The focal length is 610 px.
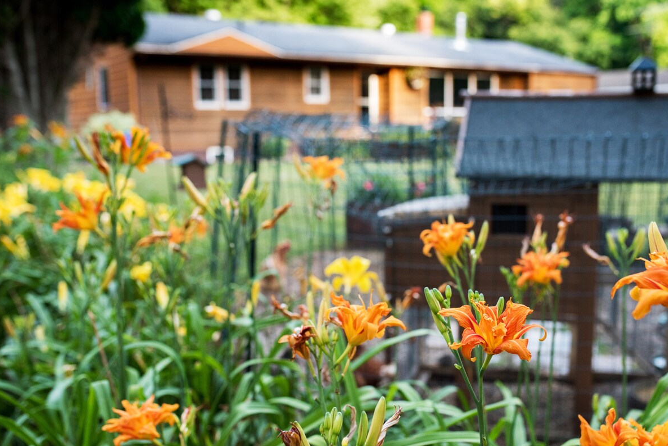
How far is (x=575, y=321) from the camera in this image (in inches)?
105

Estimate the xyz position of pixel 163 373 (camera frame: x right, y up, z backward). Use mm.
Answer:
(-520, -461, -1866)

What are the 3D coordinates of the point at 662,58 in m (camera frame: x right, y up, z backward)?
(12.46, 6.24, -23.21)

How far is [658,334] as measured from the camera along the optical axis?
12.0 ft

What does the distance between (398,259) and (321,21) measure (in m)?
24.8

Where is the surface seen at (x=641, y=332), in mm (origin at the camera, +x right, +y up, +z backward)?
(2030, -723, -4036)

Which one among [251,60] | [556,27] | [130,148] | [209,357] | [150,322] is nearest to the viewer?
[130,148]

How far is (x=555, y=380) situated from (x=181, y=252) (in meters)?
2.38

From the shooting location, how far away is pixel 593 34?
28.2 m

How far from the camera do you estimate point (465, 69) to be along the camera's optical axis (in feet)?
56.5

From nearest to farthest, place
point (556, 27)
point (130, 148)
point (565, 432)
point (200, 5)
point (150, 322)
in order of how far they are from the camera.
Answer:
point (130, 148)
point (150, 322)
point (565, 432)
point (200, 5)
point (556, 27)

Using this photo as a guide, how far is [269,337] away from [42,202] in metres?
1.84

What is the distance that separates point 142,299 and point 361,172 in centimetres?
286

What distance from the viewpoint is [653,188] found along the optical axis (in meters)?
7.24

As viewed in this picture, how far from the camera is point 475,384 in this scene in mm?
2723

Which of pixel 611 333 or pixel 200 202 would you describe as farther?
pixel 611 333

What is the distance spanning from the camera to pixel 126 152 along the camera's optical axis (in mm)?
1380

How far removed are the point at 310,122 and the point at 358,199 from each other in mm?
1251

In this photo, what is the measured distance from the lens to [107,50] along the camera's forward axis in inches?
571

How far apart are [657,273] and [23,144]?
497 cm

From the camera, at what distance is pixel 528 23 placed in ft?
98.2

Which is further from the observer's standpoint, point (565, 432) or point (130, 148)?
point (565, 432)

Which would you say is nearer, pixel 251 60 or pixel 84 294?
pixel 84 294
